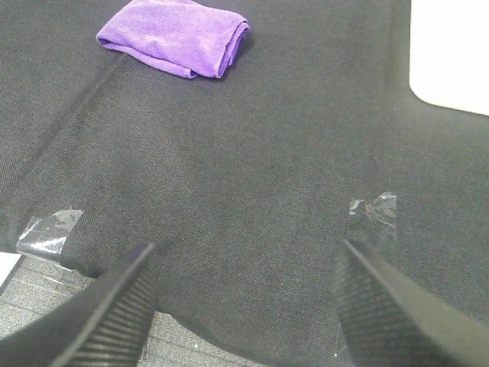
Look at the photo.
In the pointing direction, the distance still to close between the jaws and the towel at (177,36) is 43.0 centimetres.
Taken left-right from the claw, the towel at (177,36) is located 7.8 centimetres left.
